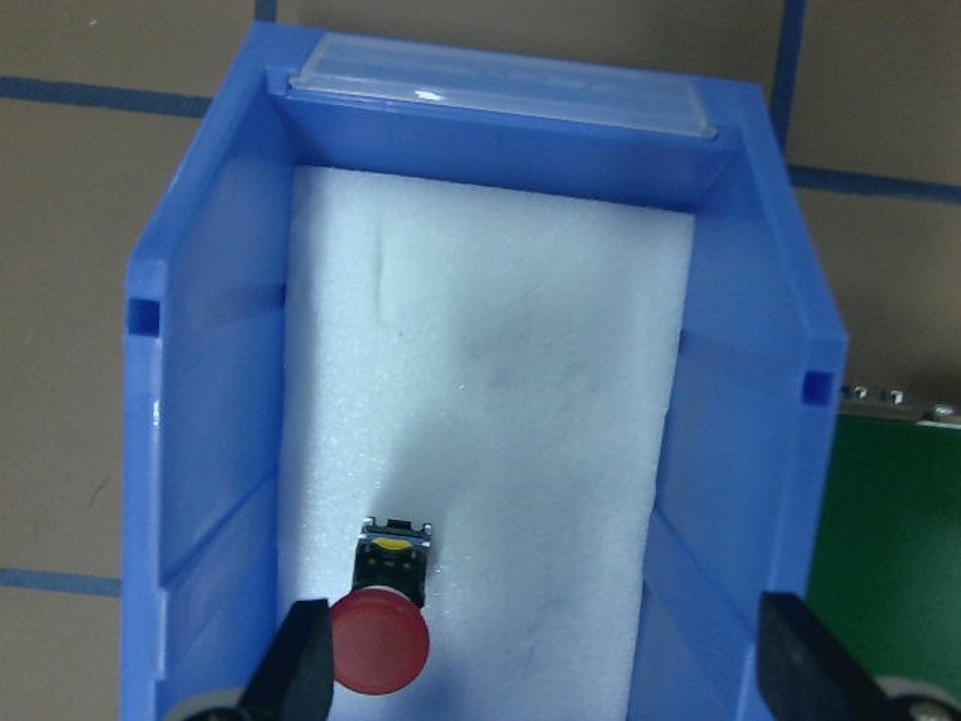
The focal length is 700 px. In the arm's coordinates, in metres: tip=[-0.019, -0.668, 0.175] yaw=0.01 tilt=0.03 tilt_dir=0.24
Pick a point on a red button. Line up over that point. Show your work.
Red button: at (379, 643)
Spot straight below the gripper: (505, 457)
Error right in the image ≈ -0.047 m
Error up in the image ≈ -0.047 m
Image right, in the arm's axes = (cos(yaw), sin(yaw)) = (cos(0.01), sin(0.01)) = (1.000, 0.010)
Image up, in the arm's axes = (-sin(yaw), cos(yaw)) = (-0.010, 1.000)
Move = error right · image right + error up · image up = -0.047 · (1.000, 0.010) + (-0.047) · (-0.010, 1.000) = (-0.047, -0.047) m
Target = tip + move = (-0.019, -0.668) + (-0.047, -0.047) = (-0.066, -0.715) m
Length of the move = √((-0.047)² + (-0.047)²) = 0.066 m
Lined up before moving (within 0.02 m)? 0.066 ≥ 0.02, so no
